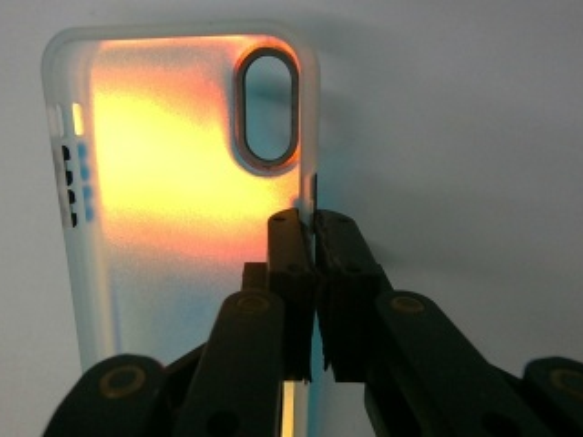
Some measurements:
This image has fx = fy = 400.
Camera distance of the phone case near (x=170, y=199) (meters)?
0.117
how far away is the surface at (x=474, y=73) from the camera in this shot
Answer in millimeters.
105
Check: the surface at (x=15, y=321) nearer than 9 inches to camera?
Yes.
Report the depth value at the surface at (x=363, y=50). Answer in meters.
0.111
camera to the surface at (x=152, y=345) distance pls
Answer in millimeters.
144
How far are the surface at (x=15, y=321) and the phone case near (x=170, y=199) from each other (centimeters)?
10.4
